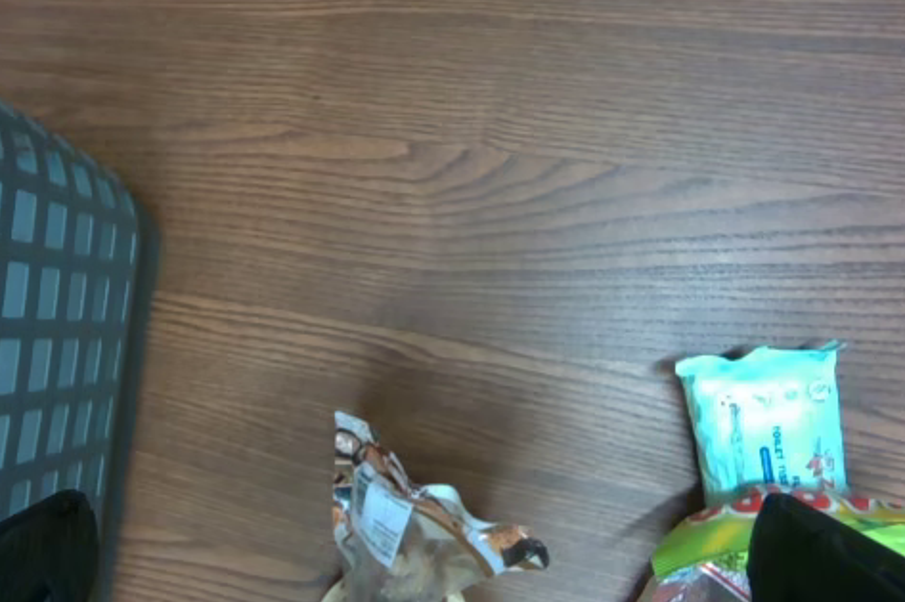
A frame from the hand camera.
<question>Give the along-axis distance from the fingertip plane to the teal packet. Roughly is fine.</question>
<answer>20 centimeters</answer>
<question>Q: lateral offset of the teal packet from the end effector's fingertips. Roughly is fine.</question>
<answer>right: 18 centimeters</answer>
